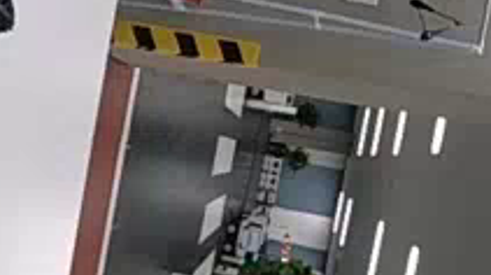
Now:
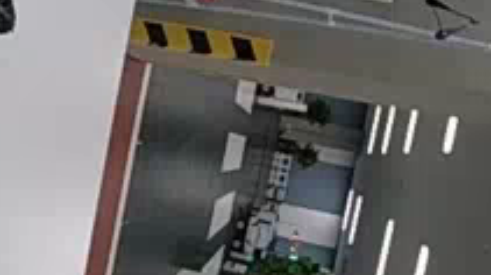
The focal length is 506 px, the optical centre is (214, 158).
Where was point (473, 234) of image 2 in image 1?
[462, 234]
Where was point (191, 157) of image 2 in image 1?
[182, 161]
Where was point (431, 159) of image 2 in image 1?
[420, 160]
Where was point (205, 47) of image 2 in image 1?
[193, 50]
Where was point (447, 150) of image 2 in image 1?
[436, 151]
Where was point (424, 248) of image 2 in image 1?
[415, 248]
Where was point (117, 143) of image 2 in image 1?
[106, 147]
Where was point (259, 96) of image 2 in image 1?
[248, 99]
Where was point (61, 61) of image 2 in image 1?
[42, 61]
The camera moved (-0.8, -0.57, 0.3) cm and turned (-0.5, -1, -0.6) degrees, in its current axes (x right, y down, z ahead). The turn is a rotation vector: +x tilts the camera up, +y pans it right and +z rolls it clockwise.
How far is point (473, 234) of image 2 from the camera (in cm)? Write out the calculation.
Same point in image 1: (462, 234)
Lens distortion: small
Without the rotation = (462, 234) rotated by (0.5, 1, 0.6) degrees = (472, 233)
Parallax in x = 472 − 473 = -1 px, too small to triangulate
Depth by eye ≈ 464.8 cm
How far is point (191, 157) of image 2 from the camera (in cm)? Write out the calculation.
Same point in image 1: (182, 161)
Lens distortion: small
Without the rotation = (182, 161) rotated by (0.5, 1, 0.6) degrees = (191, 156)
Parallax in y = 156 − 157 = -1 px, too small to triangulate
Depth by eye ≈ 484.6 cm
